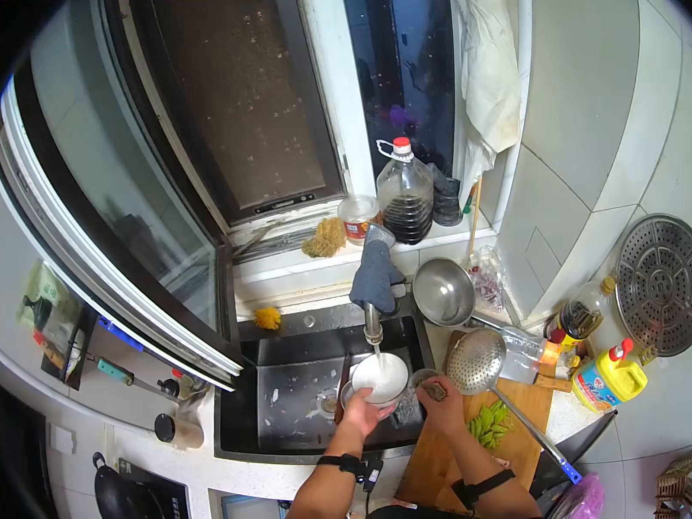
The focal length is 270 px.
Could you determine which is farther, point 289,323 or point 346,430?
point 289,323

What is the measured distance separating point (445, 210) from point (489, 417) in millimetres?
524

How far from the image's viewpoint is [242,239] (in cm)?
78.7

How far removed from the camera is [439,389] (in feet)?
1.327

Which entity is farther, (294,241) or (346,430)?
(294,241)

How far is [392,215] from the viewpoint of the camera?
633 mm

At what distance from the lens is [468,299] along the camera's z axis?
0.644 meters

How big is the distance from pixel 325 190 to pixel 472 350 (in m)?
0.586

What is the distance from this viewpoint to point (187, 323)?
0.366 metres

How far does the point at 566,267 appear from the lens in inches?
19.29

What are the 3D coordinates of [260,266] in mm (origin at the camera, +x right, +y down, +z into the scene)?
(-251, 20, 744)

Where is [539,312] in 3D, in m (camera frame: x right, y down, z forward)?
(0.505, 0.135, 0.547)

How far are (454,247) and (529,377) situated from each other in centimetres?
46.4

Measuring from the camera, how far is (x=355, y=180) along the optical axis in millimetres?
668

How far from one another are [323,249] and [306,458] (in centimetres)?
54.0

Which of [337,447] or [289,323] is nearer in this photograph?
[337,447]

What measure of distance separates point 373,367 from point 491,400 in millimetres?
300

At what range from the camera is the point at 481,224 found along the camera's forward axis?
26.68 inches

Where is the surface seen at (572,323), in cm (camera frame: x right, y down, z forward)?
(51.8, 14.3, 42.9)

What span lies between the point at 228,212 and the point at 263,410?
0.678 meters

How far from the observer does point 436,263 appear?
0.699 metres
